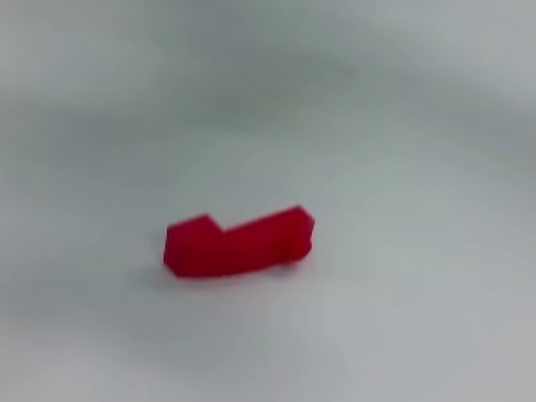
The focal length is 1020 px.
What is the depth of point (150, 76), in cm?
42.8
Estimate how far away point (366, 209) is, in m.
0.366
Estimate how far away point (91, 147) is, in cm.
38.2
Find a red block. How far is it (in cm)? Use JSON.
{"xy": [201, 251], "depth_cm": 32.2}
